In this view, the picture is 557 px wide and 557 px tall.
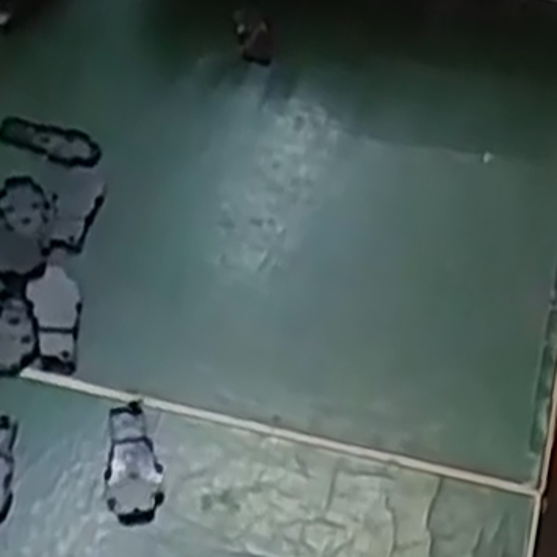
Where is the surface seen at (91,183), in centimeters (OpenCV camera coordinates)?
(-6.6, -3.4, 42.6)

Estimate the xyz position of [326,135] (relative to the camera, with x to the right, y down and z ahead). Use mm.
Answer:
(19, -55, 456)

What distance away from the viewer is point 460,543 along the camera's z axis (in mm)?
322

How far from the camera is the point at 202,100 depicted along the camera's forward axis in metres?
0.462

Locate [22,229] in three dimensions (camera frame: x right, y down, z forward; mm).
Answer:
(-87, -17, 413)

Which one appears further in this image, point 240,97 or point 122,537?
point 240,97

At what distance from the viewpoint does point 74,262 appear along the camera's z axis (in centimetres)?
40.3

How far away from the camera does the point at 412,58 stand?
0.504 m

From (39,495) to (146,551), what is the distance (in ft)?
0.118

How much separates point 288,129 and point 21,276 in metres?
0.124

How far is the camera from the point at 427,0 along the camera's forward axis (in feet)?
1.639

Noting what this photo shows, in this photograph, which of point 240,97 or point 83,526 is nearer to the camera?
point 83,526

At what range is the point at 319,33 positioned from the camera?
507 mm

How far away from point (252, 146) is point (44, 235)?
3.46 inches

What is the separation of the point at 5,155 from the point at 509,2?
217mm

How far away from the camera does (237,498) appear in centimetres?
33.2

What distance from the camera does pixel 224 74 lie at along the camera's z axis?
18.96 inches

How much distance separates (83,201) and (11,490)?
0.121 m

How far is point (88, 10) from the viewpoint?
1.697ft

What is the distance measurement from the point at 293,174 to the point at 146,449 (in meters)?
0.139

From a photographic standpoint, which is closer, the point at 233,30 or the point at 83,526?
the point at 83,526
